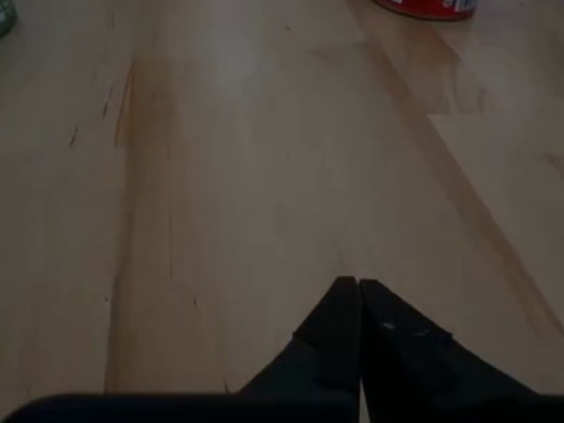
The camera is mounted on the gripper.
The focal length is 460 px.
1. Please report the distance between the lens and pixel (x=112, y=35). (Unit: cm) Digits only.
25.8
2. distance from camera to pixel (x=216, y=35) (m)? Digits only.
0.265
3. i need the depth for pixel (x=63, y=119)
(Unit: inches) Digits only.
7.9
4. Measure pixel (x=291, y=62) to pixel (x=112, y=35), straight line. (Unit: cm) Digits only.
9.7
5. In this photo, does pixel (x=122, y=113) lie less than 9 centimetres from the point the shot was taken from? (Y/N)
N.
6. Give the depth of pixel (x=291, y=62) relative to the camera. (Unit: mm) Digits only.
249
